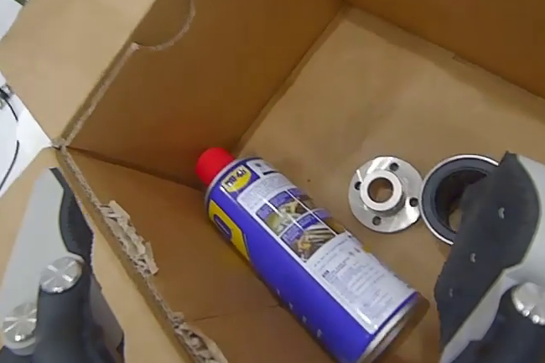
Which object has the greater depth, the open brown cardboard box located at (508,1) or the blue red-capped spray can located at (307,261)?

The blue red-capped spray can

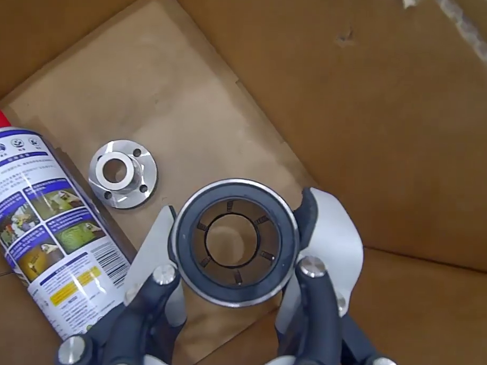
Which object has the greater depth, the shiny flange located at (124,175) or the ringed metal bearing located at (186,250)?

The shiny flange

